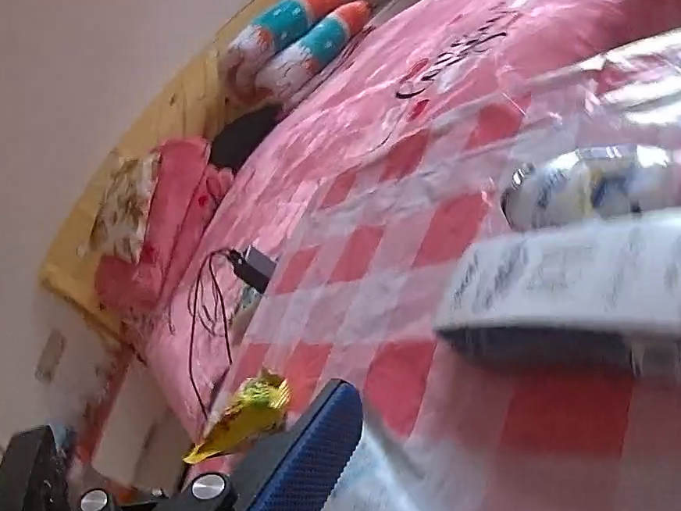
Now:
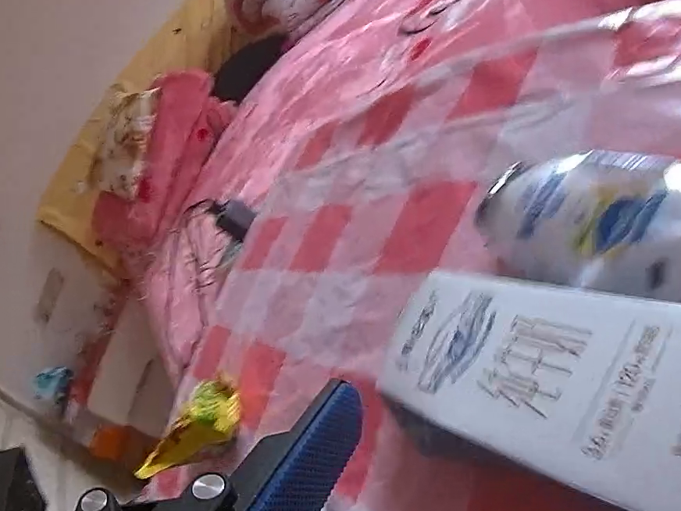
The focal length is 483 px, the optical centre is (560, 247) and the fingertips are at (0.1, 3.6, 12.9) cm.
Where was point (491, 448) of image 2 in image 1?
[537, 323]
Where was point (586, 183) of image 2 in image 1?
[581, 169]
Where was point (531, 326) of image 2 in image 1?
[554, 251]
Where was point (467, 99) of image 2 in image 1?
[477, 134]
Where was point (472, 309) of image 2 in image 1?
[509, 254]
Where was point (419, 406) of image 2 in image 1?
[477, 321]
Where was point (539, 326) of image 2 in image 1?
[560, 250]
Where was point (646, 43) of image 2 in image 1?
[619, 77]
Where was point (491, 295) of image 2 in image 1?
[522, 243]
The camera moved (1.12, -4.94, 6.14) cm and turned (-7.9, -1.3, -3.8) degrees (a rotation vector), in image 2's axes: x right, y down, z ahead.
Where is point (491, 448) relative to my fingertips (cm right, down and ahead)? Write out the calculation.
In image 1: (537, 323)
Lens distortion: large, but it mostly cancels out here
Corrected for the turn = (537, 323) rotated by (7.9, 1.3, 3.8) degrees = (545, 254)
Parallax in y = 254 - 448 = -194 px
Pixels from centre = 254 - 247 = 7 px
Depth = (focal length × move down - pixels from centre × move ahead) / parallax = (483 × (-4.94) - 7 × 6.14) / (-194) = (-2386.02 - 42.98) / (-194) = -2429 / (-194) = 12.5 cm
Right of the camera ≈ -1.9 cm
Down from the camera ≈ 5.6 cm
From the fingertips = (right, down, depth) - fingertips = (-1.9, 5.6, 12.5) - (0.1, 3.6, 12.9) = (-2.0, 2.0, -0.4) cm
If I closed now, would that point be between the fingertips? maybe
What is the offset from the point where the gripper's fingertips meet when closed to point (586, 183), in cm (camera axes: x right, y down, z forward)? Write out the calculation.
In image 1: (581, 169)
Lens distortion: small
Corrected for the turn = (581, 169) rotated by (7.9, 1.3, 3.8) degrees = (600, 101)
Parallax in y = 101 - 183 = -82 px
Pixels from centre = 101 - 247 = -146 px
Depth = (focal length × move down - pixels from centre × move ahead) / parallax = (483 × (-4.94) - (-146) × 6.14) / (-82) = (-2386.02 - (-896.44)) / (-82) = -1489.58 / (-82) = 18.2 cm
Right of the camera = (x - centre x) × depth / focal length = (586 - 560) × 18.2 / 483 = 1.0 cm
Down from the camera = (y - centre y) × depth / focal length = (183 - 247) × 18.2 / 483 = -2.4 cm
From the fingertips = (right, down, depth) - fingertips = (1.0, -2.4, 18.2) - (0.1, 3.6, 12.9) = (0.9, -6.0, 5.3) cm
If I closed now, would that point be between the fingertips? no
